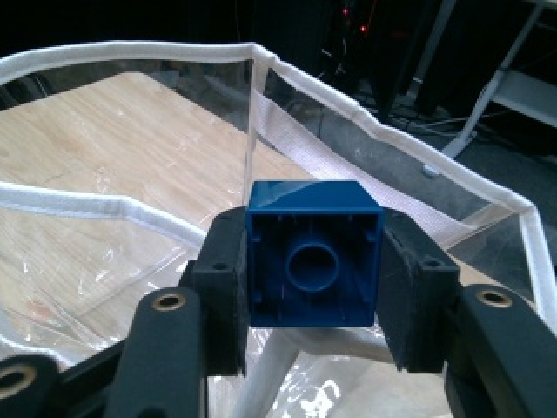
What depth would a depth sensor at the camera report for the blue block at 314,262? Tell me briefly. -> Roughly 4in from the viewpoint.
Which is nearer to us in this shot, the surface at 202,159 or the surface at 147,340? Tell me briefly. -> Looks like the surface at 147,340.
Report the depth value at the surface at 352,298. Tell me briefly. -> It's 4in away.
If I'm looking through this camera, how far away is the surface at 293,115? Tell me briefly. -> Close to 10in.
